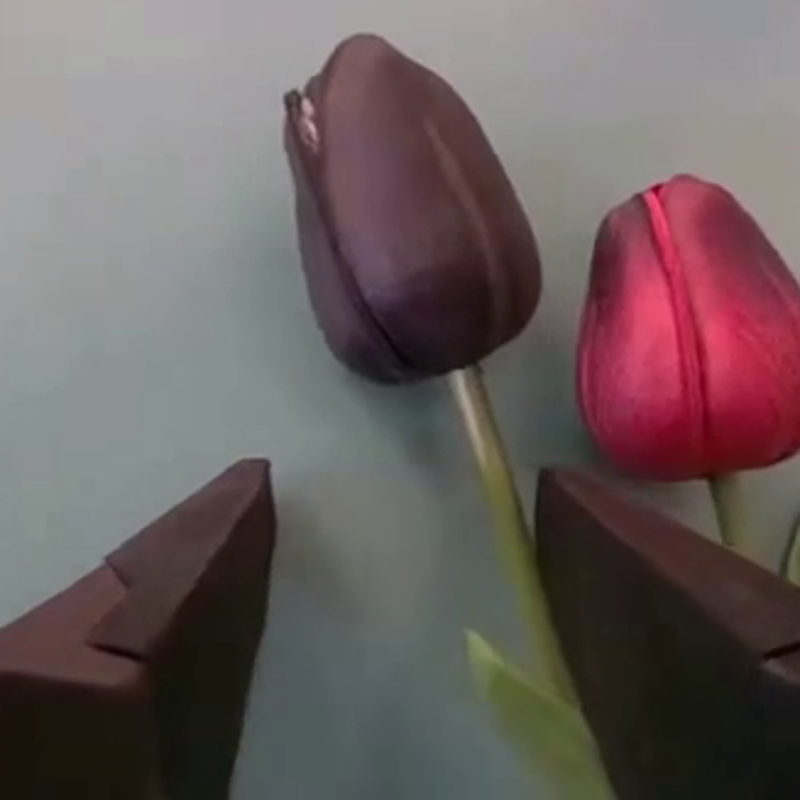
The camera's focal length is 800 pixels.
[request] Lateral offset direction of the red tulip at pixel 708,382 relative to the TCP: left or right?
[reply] right
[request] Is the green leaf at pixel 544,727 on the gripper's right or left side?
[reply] right
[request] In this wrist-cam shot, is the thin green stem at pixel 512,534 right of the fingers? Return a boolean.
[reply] true
